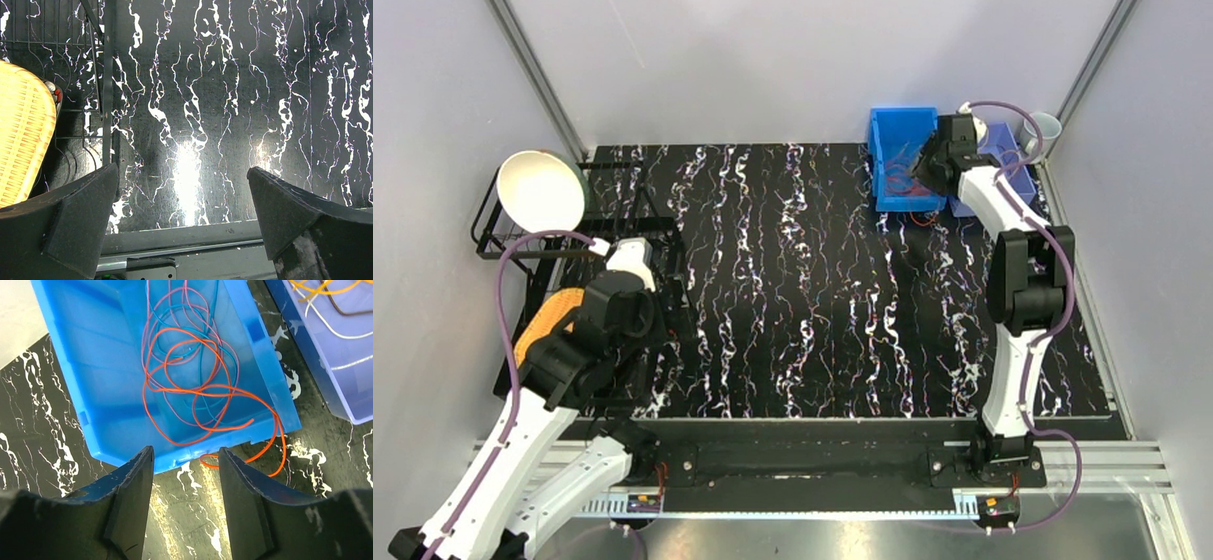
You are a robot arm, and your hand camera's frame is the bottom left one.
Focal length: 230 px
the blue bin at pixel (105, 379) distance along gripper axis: 0.084 m.
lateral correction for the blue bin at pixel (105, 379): 0.075 m to the left.
